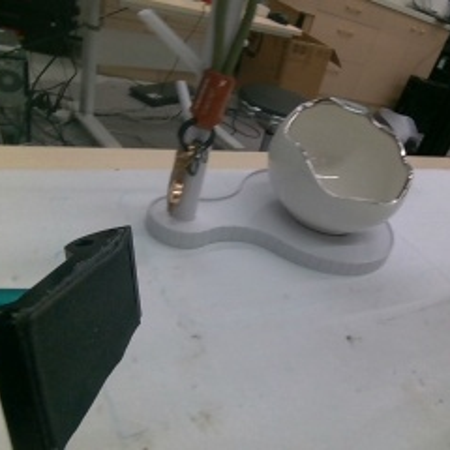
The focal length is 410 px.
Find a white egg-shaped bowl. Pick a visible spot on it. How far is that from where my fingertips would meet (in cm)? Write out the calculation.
Where the fingertips would meet: pixel (317, 247), depth ~ 11.2 cm
White egg-shaped bowl: pixel (338, 165), depth ~ 43.3 cm
Forward = object depth - fingertip depth = 43.3 - 11.2 = 32.1 cm
Right of the fingertips ~ 5.3 cm
Down from the fingertips ~ -6.8 cm
Distance = sqrt(forward**2 + right**2 + down**2) = sqrt(32.1**2 + 5.3**2 + (-6.8)**2) = 33.2 cm
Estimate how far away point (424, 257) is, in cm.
43.3
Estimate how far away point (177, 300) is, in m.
0.279
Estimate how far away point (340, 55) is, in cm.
313.3
